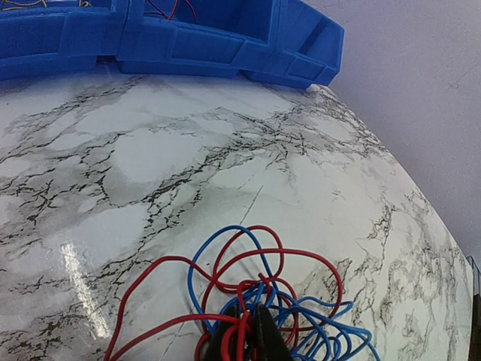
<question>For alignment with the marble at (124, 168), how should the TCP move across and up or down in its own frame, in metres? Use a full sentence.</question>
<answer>To center the marble at (124, 168) on the tool axis, the gripper moves 0.070 m to the left and 0.040 m up.</answer>
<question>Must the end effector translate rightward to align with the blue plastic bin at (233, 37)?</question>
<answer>no</answer>
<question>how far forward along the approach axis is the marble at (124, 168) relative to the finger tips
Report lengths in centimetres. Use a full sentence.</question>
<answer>Along where the gripper points, the separation between its tips and the marble at (124, 168) is 6.2 cm.</answer>
